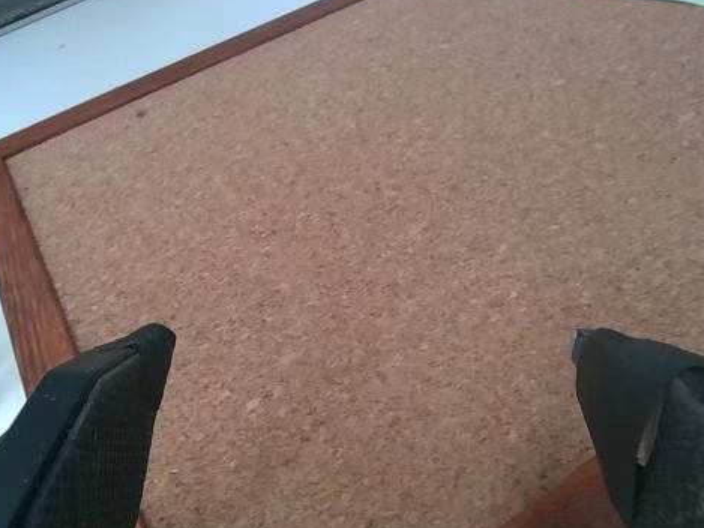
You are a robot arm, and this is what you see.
From the camera, how far is point (167, 89)?
1. 29cm
2. 81cm
3. 58cm
4. 41cm
-> 1
Answer this for the image: point (668, 116) closer to the camera than point (134, 339)?
1. No
2. Yes
-> 1
distance camera point (380, 305)
1. 17cm
2. 9cm
-> 1
Compare the depth of point (505, 96) and point (359, 347). Which is farther?
1. point (359, 347)
2. point (505, 96)
-> 2
Please report the distance between the lens and point (105, 305).
1. 7cm
2. 12cm
3. 19cm
4. 4cm
-> 3
